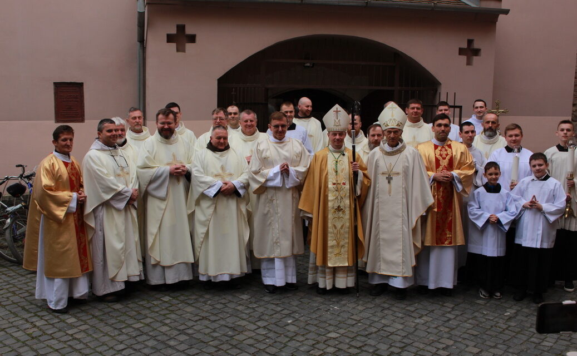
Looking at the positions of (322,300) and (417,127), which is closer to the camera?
(322,300)

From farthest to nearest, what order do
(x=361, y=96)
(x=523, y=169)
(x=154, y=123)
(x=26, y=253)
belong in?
(x=361, y=96) > (x=154, y=123) > (x=523, y=169) > (x=26, y=253)

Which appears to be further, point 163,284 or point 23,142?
point 23,142

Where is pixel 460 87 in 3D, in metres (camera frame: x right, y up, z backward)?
(3.42, 1.81, -11.11)

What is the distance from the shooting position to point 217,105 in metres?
10.8

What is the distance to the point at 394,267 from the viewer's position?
5.80m

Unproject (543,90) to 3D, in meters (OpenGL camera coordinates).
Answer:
(5.42, 1.86, -11.85)

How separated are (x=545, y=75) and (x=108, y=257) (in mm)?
10008

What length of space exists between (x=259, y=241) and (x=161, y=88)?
501cm

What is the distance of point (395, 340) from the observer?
4.75 m

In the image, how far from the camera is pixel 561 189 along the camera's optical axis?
5750 millimetres

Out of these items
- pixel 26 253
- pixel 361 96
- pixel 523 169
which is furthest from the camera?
pixel 361 96

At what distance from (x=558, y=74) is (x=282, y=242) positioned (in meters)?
8.73

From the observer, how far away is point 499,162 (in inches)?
260

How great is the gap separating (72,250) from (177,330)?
1337 millimetres

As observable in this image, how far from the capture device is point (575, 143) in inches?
246

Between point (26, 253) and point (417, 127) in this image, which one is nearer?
point (26, 253)

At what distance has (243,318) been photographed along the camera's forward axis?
207 inches

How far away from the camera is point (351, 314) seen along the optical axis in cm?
538

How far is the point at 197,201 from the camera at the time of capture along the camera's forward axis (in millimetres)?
6160

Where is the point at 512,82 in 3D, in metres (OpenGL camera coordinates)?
(4.74, 2.02, -11.80)

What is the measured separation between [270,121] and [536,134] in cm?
783

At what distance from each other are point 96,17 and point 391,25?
580cm
